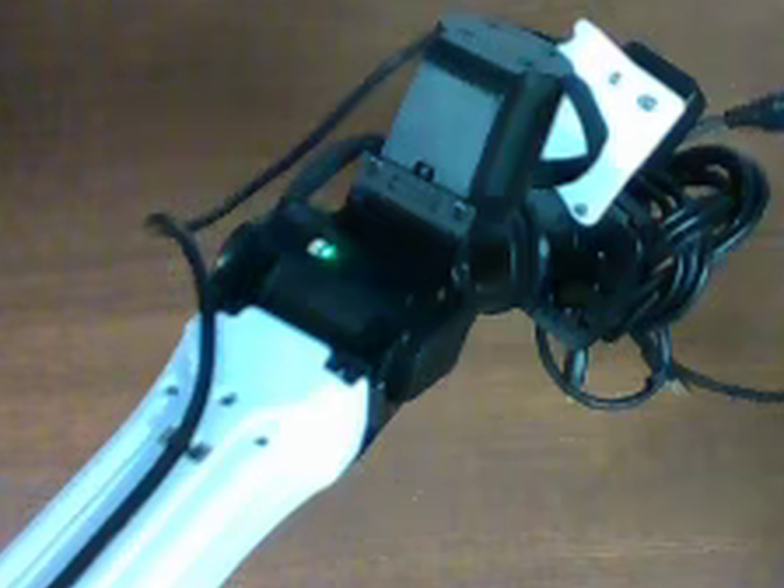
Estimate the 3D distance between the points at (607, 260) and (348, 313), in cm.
18.3
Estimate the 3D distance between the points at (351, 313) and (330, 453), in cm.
4.8
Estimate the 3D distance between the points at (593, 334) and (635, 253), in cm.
4.3
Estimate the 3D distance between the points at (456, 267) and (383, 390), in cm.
6.7
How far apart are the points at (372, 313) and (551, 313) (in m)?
0.183
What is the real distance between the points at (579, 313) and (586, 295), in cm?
0.9
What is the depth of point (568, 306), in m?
0.713
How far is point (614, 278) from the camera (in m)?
0.699
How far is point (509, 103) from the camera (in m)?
0.585
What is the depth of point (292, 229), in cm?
56.4
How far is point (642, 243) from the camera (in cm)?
69.0
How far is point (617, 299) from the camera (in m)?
0.700
